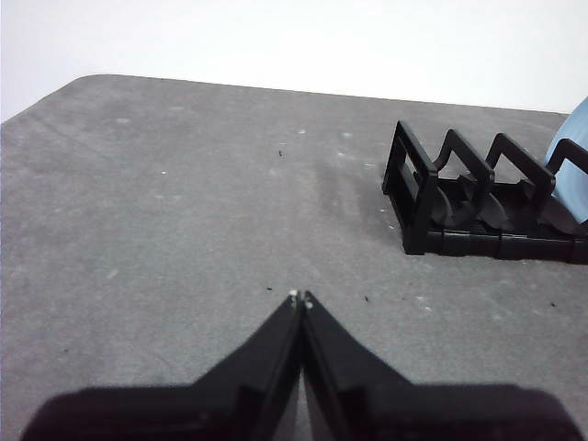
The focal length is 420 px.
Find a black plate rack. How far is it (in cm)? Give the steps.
Pixel: (466, 215)
Edge pixels: (382, 186), (553, 196)
Span in pixels = √((553 − 382)² + (196 − 186)²) = 171 px
True span ≈ 16.2 cm
Depth = focal length × true span / span in pixels = 420 × 16.2 / 171 = 39.8 cm
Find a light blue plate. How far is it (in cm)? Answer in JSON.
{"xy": [571, 190], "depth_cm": 41.4}
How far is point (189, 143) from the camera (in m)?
0.513
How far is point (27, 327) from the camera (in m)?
0.259
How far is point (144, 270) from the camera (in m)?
0.313
